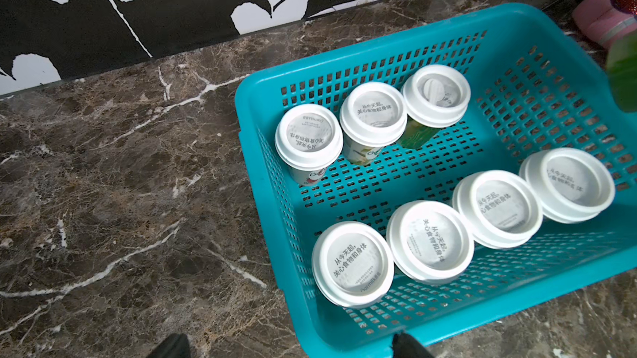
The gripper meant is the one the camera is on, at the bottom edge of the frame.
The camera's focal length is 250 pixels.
(1) Does the yogurt cup at (x=309, y=133) appear on the left or right relative to the tool tip? Reply in plain English.
Solution: In the photo, the yogurt cup at (x=309, y=133) is found to the right of the gripper.
(2) Say how the jaws should travel, in their own frame, to arrive at the basket at (x=542, y=103). Reply in plain English.
Solution: The end effector reaches the basket at (x=542, y=103) with its fingertips after moving 28.7 cm right, 5.9 cm up and 23.4 cm forward.
(3) In the wrist camera image, does the gripper need to move up or down to point straight at the yogurt cup at (x=309, y=133)? Reply in plain English.
Solution: The gripper, to aim squarely at the yogurt cup at (x=309, y=133), must move in the image up.
